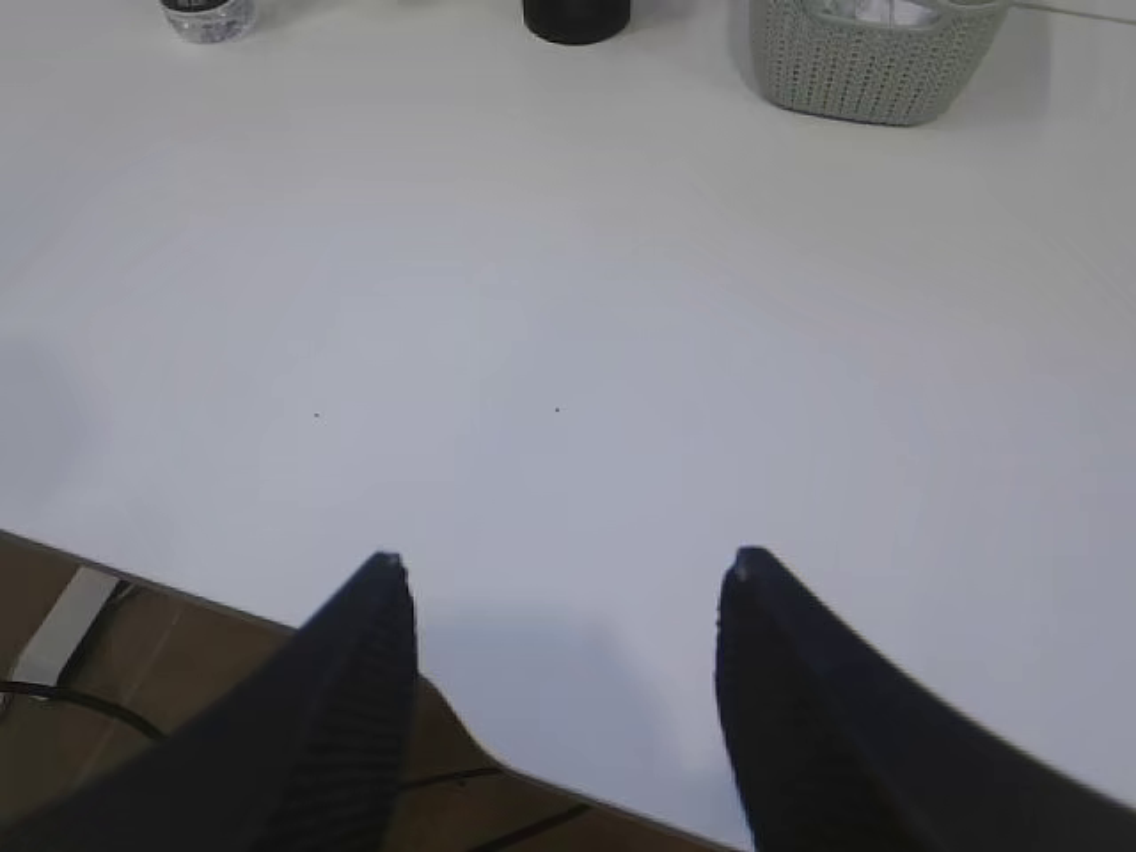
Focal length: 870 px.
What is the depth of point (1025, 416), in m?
0.431
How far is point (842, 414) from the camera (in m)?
0.436
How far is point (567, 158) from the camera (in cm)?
55.0
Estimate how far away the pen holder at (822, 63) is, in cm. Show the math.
True size: about 13.0 cm
Opposite edges: (755, 63), (978, 63)
Size in pixels = 978 - 755 = 223 px
Distance from the camera = focal length * true size / size in pixels = 870 * 13.0 / 223 = 50.7 cm
